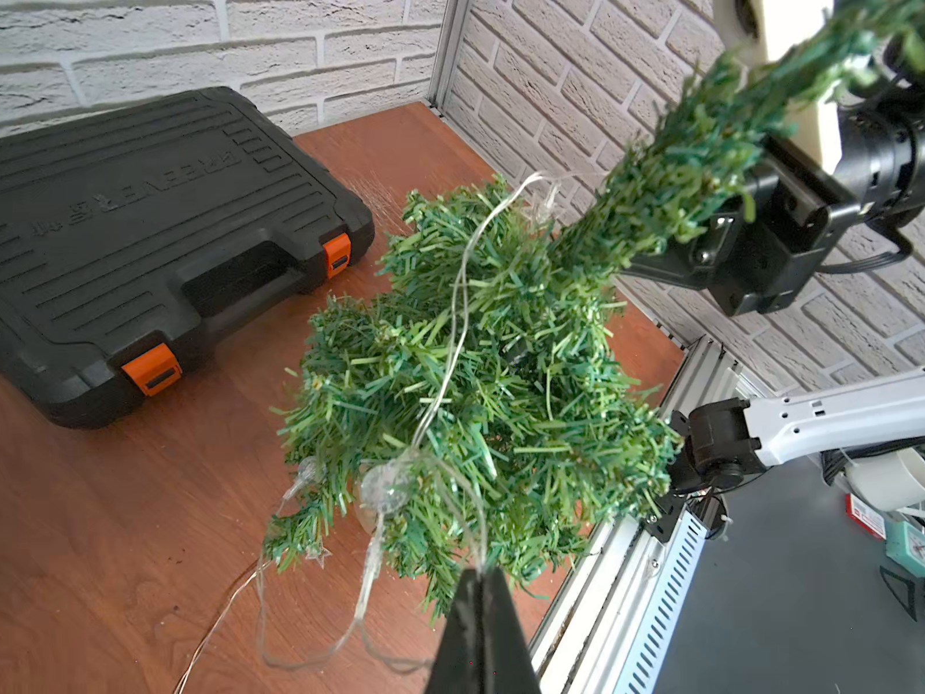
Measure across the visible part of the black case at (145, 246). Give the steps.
True size ≈ 28.6 cm
Endpoints: (63, 123), (212, 347)
Size in pixels = √((212 − 63)² + (347 − 123)²) = 269 px
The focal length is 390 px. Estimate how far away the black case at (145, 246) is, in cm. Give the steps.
Depth = focal length × true size / size in pixels = 390 × 28.6 / 269 = 41.5 cm
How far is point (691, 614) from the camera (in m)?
0.487
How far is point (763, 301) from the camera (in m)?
0.205
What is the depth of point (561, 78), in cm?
67.9
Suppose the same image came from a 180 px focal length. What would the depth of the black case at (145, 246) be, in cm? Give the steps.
Depth = focal length × true size / size in pixels = 180 × 28.6 / 269 = 19.1 cm
